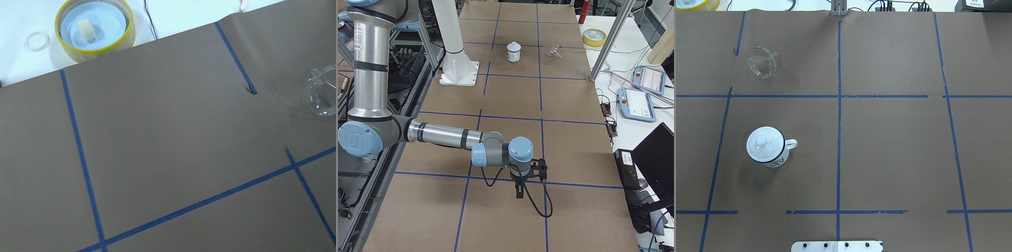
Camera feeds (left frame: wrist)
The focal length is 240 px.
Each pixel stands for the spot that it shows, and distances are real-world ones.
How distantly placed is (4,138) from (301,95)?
64.7cm

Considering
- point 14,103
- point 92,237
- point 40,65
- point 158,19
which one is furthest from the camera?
point 158,19

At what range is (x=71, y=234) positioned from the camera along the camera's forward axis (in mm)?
443

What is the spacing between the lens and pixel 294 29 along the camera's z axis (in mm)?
611

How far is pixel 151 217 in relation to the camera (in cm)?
45.5

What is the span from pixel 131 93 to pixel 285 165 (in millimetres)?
356

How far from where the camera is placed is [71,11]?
59.9cm

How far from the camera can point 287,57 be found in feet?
1.912

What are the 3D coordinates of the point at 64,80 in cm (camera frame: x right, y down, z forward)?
(-23.5, -10.6, 55.5)

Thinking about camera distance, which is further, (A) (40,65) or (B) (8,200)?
(A) (40,65)

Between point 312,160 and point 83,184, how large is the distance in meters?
0.460

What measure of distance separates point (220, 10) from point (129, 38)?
257mm

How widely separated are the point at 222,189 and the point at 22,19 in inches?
25.09

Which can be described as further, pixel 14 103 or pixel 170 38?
pixel 170 38

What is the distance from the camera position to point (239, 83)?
0.555 m

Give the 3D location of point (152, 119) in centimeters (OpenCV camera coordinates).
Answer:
(-3.4, -1.7, 52.3)

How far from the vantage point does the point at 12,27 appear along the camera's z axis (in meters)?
0.613

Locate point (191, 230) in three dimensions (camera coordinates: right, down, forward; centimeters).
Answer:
(4.3, 19.0, 44.8)

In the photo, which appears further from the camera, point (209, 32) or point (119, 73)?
point (209, 32)

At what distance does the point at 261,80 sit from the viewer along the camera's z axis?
1.832ft

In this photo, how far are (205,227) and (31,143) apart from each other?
0.384 metres

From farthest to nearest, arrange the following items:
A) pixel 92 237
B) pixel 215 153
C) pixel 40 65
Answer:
pixel 40 65 > pixel 215 153 > pixel 92 237

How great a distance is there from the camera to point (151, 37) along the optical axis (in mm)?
632
